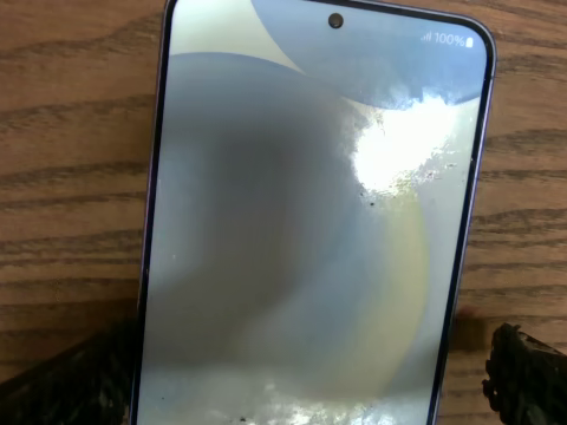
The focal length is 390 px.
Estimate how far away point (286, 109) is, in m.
0.092
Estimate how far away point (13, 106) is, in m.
0.090
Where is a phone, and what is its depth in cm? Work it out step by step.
Location: (323, 96)
Edges: (148, 204), (467, 231)
Span in the image = √((467 − 148)² + (231 − 204)²) = 320 px
True span ≈ 8.1 cm
Depth = focal length × true span / span in the image = 390 × 8.1 / 320 = 9.9 cm
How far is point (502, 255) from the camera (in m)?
0.102
